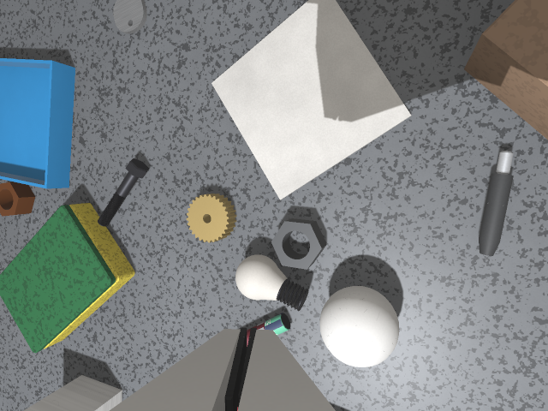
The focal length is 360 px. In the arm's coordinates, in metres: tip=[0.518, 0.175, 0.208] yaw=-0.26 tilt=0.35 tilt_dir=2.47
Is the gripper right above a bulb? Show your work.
Bulb: pixel (268, 282)
Spot straight below the gripper: (336, 250)
Gap right in the image ≈ -0.033 m
Gap up in the image ≈ -0.017 m
Image right, in the arm's axes = (cos(yaw), sin(yaw)) = (cos(-0.26), sin(-0.26)) = (0.966, -0.257)
Image up, in the arm's axes = (-sin(yaw), cos(yaw)) = (0.257, 0.966)
Move = gap right × image right + gap up × image up = -0.033 × (0.966, -0.257) + (-0.017) × (0.257, 0.966) = (-0.036, -0.008) m
Target = tip + move = (0.518, 0.175) + (-0.036, -0.008) = (0.482, 0.167) m
Length of the move = √((-0.036)² + (-0.008)²) = 0.037 m
Lined up (within 0.02 m)? 0.037 ≥ 0.02, so no
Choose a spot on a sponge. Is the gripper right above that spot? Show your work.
Sponge: pixel (62, 276)
Spot straight below the gripper: (336, 250)
Gap right in the image ≈ -0.186 m
Gap up in the image ≈ -0.030 m
Image right, in the arm's axes = (cos(yaw), sin(yaw)) = (cos(-0.26), sin(-0.26)) = (0.966, -0.257)
Image up, in the arm's axes = (-sin(yaw), cos(yaw)) = (0.257, 0.966)
Move = gap right × image right + gap up × image up = -0.186 × (0.966, -0.257) + (-0.030) × (0.257, 0.966) = (-0.187, 0.019) m
Target = tip + move = (0.518, 0.175) + (-0.187, 0.019) = (0.331, 0.194) m
Length of the move = √((-0.187)² + 0.019²) = 0.188 m
Lined up (within 0.02 m)? 0.188 ≥ 0.02, so no
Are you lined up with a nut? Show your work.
Nut: pixel (287, 249)
Spot straight below the gripper: (336, 250)
Gap right in the image ≈ -0.027 m
Gap up in the image ≈ -0.001 m
Image right, in the arm's axes = (cos(yaw), sin(yaw)) = (cos(-0.26), sin(-0.26)) = (0.966, -0.257)
Image up, in the arm's axes = (-sin(yaw), cos(yaw)) = (0.257, 0.966)
Move = gap right × image right + gap up × image up = -0.027 × (0.966, -0.257) + (-0.001) × (0.257, 0.966) = (-0.026, 0.006) m
Target = tip + move = (0.518, 0.175) + (-0.026, 0.006) = (0.492, 0.181) m
Length of the move = √((-0.026)² + 0.006²) = 0.027 m
Lined up (within 0.02 m)? 0.027 ≥ 0.02, so no
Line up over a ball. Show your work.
Ball: pixel (359, 326)
Spot straight below the gripper: (336, 250)
Gap right in the image ≈ 0.020 m
Gap up in the image ≈ -0.027 m
Image right, in the arm's axes = (cos(yaw), sin(yaw)) = (cos(-0.26), sin(-0.26)) = (0.966, -0.257)
Image up, in the arm's axes = (-sin(yaw), cos(yaw)) = (0.257, 0.966)
Move = gap right × image right + gap up × image up = 0.020 × (0.966, -0.257) + (-0.027) × (0.257, 0.966) = (0.012, -0.031) m
Target = tip + move = (0.518, 0.175) + (0.012, -0.031) = (0.530, 0.144) m
Length of the move = √(0.012² + (-0.031)²) = 0.033 m
Lined up to begin with (within 0.02 m)? 0.033 ≥ 0.02, so no
